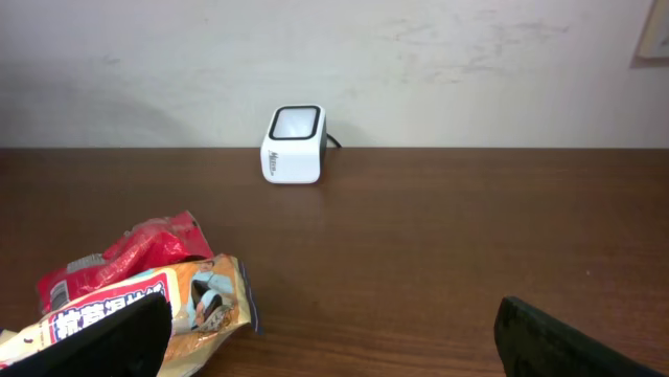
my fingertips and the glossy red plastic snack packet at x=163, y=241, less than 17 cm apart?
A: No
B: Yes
A
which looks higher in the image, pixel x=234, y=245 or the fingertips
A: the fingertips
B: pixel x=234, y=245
B
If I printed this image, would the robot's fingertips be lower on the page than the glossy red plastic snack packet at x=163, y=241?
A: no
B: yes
B
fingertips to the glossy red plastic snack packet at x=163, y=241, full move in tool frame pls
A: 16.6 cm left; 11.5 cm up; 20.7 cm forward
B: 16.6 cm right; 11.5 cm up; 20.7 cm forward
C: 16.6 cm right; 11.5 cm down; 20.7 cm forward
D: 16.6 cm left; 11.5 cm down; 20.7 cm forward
D
